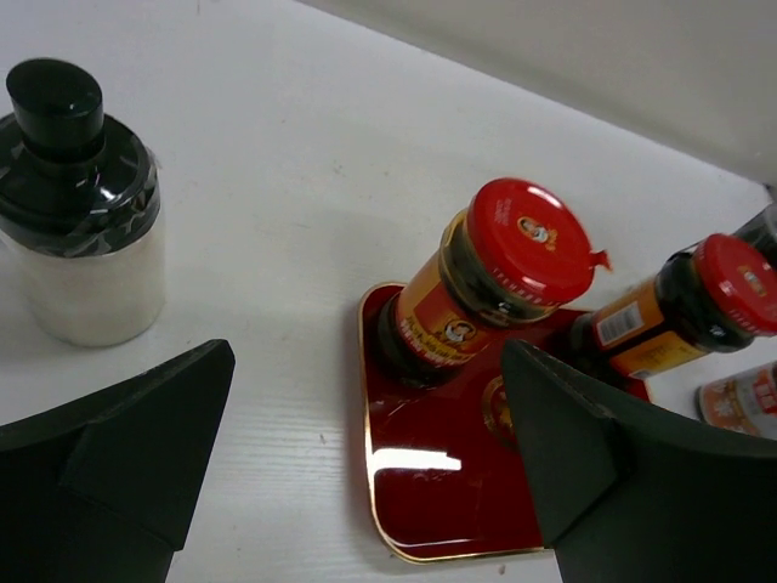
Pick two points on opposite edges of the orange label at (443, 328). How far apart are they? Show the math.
Actual size ≈ 5.3 cm
Opposite edges: (410, 283), (468, 360)
Size in pixels = √((468 - 410)² + (360 - 283)²) = 96 px
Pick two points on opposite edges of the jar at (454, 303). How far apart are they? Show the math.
Actual size ≈ 13.4 cm
Opposite edges: (383, 361), (568, 211)
Size in pixels = √((568 - 383)² + (361 - 211)²) = 238 px
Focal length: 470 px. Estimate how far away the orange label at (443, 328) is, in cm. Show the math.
Depth = focal length · actual size / size in pixels = 470 · 5.3 / 96 = 25.9 cm
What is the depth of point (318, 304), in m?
0.312
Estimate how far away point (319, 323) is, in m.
0.306
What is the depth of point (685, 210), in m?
0.574
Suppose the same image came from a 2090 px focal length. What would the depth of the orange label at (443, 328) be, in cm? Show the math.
Depth = focal length · actual size / size in pixels = 2090 · 5.3 / 96 = 115.4 cm
